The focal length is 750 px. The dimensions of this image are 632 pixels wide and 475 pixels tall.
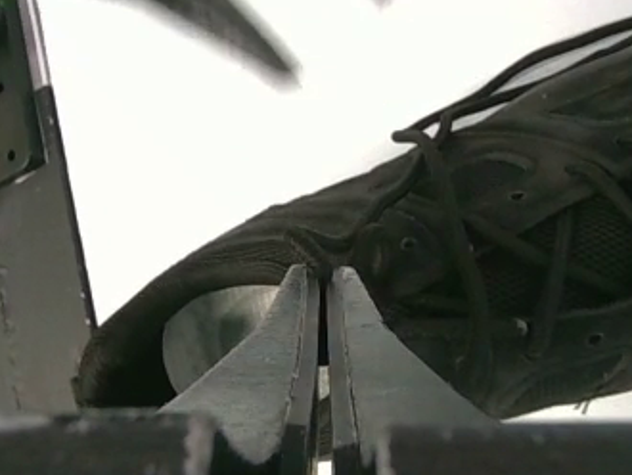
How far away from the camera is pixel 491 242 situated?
0.184 meters

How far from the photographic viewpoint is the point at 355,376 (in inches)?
3.58

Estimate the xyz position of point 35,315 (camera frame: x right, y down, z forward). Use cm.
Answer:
(-15.0, 4.1, 40.4)

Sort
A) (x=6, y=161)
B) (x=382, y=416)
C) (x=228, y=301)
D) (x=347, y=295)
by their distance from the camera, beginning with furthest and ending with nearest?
(x=6, y=161) > (x=228, y=301) > (x=347, y=295) > (x=382, y=416)

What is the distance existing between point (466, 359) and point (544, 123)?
74 mm

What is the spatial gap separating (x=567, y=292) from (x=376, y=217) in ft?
0.178

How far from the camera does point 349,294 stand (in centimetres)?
12.4

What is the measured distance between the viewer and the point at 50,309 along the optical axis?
39.9 cm

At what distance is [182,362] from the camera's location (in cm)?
26.9

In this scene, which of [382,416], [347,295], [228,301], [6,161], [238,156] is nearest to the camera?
[382,416]

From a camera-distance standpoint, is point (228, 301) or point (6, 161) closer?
point (228, 301)

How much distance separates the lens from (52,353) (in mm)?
398

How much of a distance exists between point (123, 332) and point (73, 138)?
20.3cm

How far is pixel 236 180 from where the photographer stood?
0.341 metres

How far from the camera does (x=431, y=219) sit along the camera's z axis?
194mm

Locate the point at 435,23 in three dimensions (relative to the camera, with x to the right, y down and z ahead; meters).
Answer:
(0.047, -0.084, 0.292)

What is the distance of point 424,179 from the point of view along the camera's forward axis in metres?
0.211

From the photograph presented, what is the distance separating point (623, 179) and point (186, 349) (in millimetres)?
159

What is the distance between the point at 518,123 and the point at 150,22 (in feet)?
0.735

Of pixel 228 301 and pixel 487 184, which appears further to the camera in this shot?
pixel 228 301

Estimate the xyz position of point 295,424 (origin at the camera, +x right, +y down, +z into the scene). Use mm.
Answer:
(-2, 18, 75)

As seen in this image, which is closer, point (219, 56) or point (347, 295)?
point (347, 295)

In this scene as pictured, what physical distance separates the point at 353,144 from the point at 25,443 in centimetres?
28.0
